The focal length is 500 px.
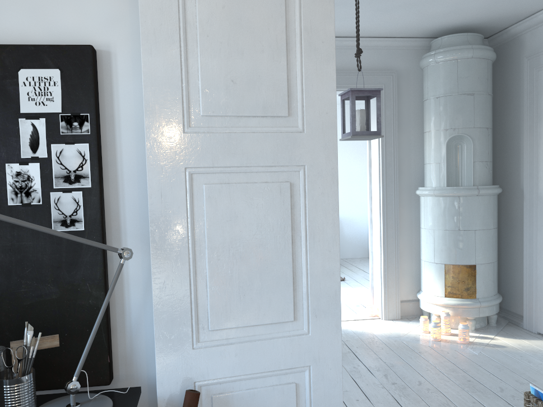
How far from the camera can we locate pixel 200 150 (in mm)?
1634

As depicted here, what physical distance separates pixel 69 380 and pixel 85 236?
470 millimetres

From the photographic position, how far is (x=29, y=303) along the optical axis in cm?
166

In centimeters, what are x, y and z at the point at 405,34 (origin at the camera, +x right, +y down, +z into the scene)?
(129, -162, 483)

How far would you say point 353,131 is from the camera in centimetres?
324

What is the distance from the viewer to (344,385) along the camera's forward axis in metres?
3.45

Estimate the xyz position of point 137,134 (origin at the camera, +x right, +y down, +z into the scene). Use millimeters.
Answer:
(-473, -244, 1751)

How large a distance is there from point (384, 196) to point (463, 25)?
172cm

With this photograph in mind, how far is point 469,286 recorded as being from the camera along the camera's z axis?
4.54 metres

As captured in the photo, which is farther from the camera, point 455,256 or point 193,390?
point 455,256

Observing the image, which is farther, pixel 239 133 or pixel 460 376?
pixel 460 376

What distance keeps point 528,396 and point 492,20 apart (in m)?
3.28

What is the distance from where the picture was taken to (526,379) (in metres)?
3.47

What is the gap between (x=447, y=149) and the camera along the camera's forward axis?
15.2 ft

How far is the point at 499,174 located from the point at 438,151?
2.86 feet

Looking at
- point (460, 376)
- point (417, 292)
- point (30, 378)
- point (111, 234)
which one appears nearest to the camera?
point (30, 378)

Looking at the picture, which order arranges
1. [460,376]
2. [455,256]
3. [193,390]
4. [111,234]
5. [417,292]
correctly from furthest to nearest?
[417,292], [455,256], [460,376], [111,234], [193,390]

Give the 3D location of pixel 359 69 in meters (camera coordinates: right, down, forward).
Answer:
(0.59, -0.89, 3.34)

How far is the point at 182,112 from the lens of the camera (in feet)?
5.31

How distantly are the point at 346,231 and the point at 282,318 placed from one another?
295 inches

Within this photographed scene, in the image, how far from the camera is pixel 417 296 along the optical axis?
4.92 metres

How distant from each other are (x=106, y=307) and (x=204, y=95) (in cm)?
80

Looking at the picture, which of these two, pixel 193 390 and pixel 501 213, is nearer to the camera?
pixel 193 390
